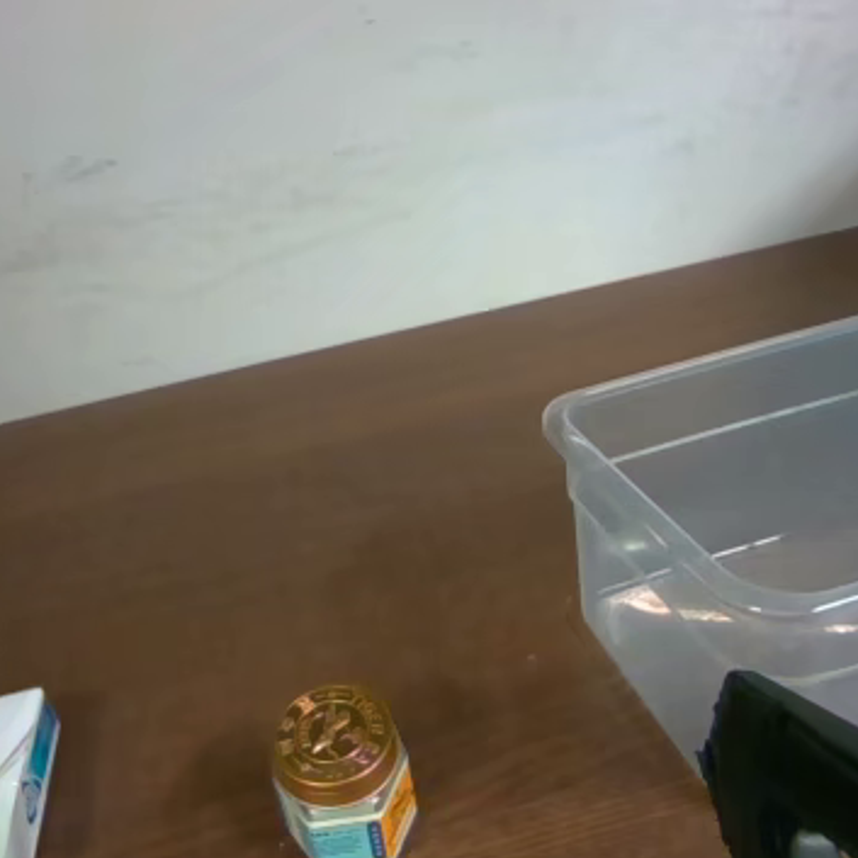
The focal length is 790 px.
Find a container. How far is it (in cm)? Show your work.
Pixel: (341, 757)
Endpoints: (279, 792), (407, 767)
Size in the image = sqrt((407 - 279)^2 + (792 - 767)^2) = 130 px
Actual size: about 4.0 cm
Depth = focal length * actual size / size in the image = 790 * 4.0 / 130 = 24.3 cm
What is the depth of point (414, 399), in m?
0.54
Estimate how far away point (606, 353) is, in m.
0.55
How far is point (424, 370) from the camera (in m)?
0.57
